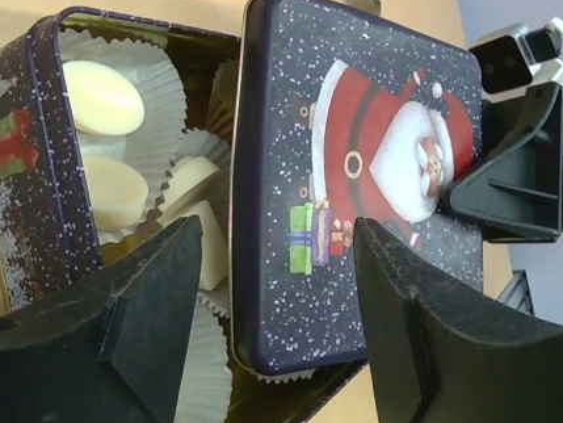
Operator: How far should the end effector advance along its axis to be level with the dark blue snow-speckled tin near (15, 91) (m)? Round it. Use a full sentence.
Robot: In the pointing direction, the distance still to close between the jaws and the dark blue snow-speckled tin near (15, 91) is 0.03 m.
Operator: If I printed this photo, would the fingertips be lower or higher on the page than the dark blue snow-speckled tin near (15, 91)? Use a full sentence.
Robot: The fingertips are lower in the photo.
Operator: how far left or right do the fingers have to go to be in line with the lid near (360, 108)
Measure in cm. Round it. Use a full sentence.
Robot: To be in line with the lid near (360, 108), the fingertips should slide 4 cm right.
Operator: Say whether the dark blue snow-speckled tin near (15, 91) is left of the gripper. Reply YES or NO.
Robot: YES.
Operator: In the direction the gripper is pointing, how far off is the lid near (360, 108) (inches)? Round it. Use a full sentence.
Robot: Counting only the direction the gripper points, the lid near (360, 108) is ahead of the jaw tips by 4 in.
